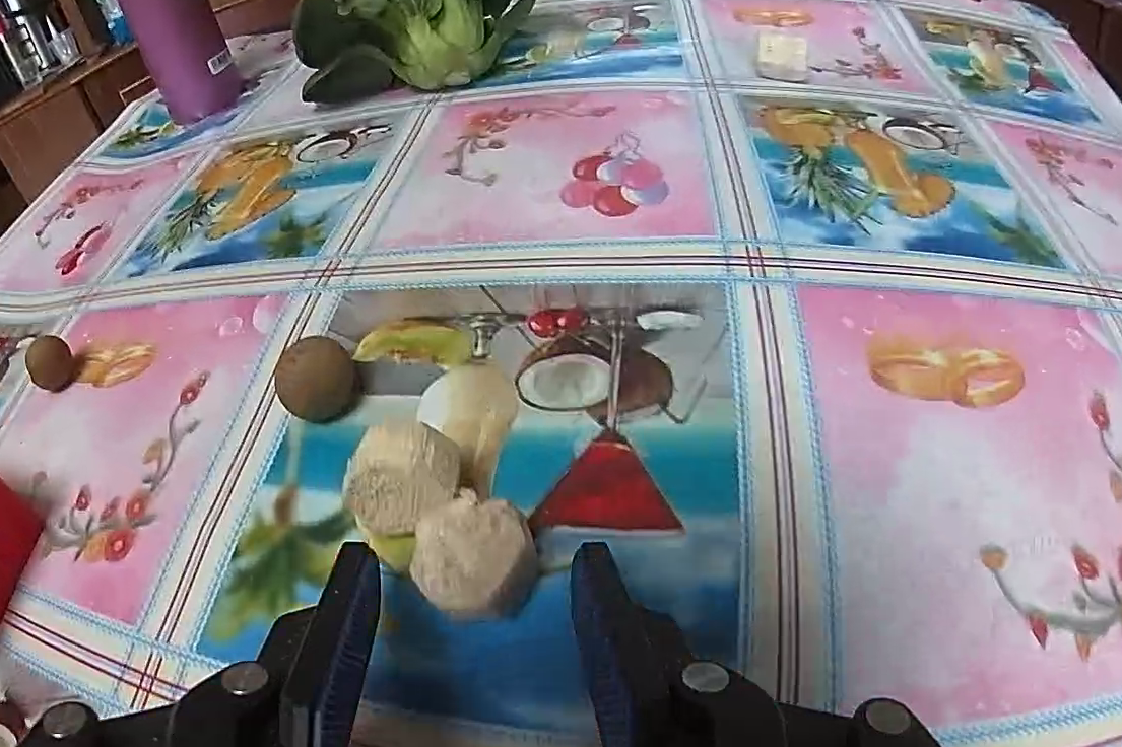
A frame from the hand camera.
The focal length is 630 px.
(1) Which side edge of the image does the beige hexagonal fruit chunk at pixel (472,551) manage to be nearer to than the purple flask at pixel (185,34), left or right?
Solution: right
(2) After a 90-degree counterclockwise rotation of the image, is the purple flask positioned above or below the beige hexagonal fruit chunk?
Solution: below
(3) For someone standing behind the camera and looking the same way, is the brown ball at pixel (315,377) to their right or left?
Solution: left
(4) To set a cup down right next to the brown ball, which side of the image should it go on, left or right?
Solution: left
(5) If a sensor reports each object's distance from the lens in meters, which reading would be lower, the beige hexagonal fruit chunk or the purple flask?
Solution: the beige hexagonal fruit chunk
(6) By the rule that equal-sized things look smaller with distance, which of two equal-sized objects at these positions would seem largest, the purple flask or the brown ball?
Solution: the brown ball
